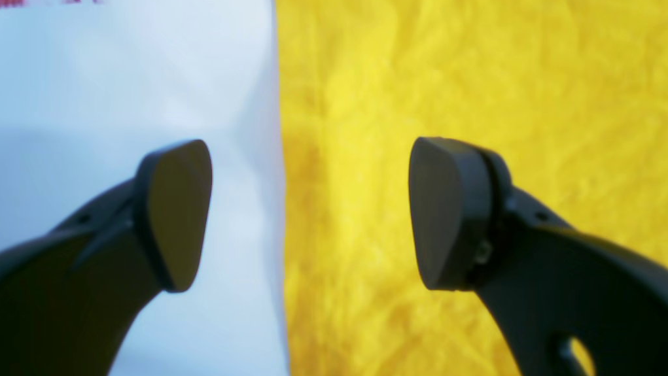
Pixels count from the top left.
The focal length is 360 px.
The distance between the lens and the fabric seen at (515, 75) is 19.0 cm.
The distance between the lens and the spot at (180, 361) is 22.0 cm.
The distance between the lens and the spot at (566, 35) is 18.6 cm.
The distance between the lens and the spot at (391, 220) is 19.7 cm.
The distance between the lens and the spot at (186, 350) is 21.9 cm.
